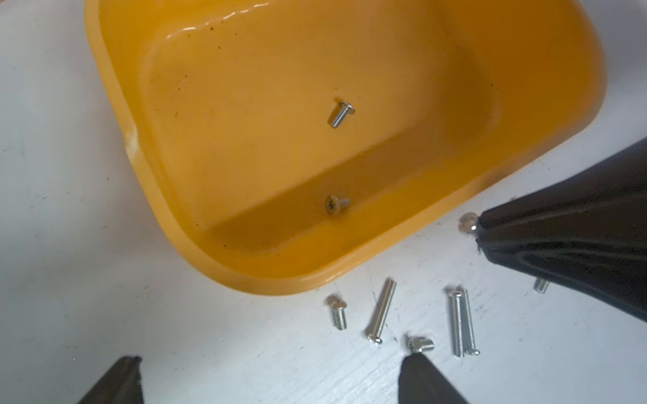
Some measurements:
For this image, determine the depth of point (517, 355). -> approx. 247mm
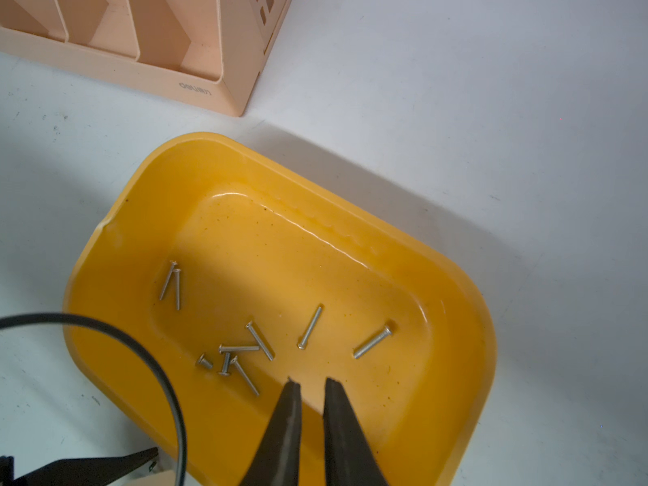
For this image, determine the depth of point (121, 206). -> approx. 183mm
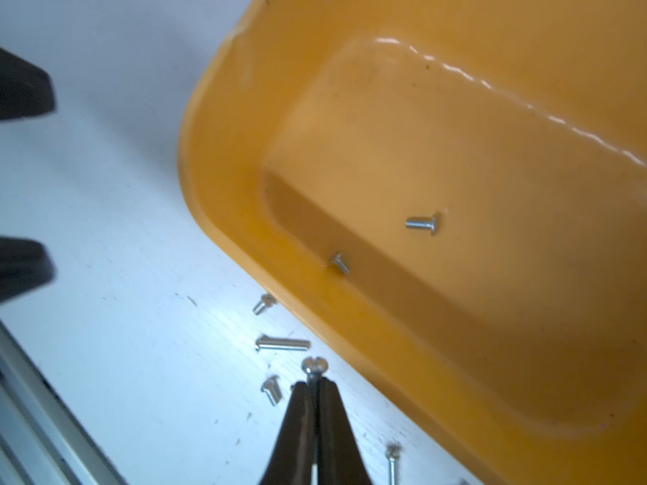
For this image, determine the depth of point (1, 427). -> approx. 193mm
